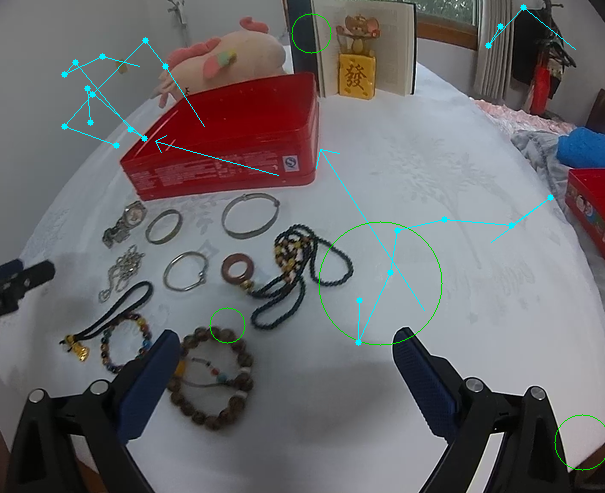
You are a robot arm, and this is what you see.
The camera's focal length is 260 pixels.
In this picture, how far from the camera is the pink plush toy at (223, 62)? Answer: 42.2 cm
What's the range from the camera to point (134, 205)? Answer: 30.9 cm
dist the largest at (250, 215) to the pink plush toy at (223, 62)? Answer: 39.4 cm
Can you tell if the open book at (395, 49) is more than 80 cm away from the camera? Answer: no
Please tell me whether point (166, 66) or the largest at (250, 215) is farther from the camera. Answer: point (166, 66)
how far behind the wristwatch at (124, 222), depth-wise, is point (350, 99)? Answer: 15.8 cm
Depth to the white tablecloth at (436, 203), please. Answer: 24.5 cm
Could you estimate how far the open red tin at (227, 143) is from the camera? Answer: 24.5 cm
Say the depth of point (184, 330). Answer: 19.0 cm
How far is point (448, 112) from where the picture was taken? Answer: 38.5 cm
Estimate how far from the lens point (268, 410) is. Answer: 14.7 cm
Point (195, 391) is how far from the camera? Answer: 15.7 cm
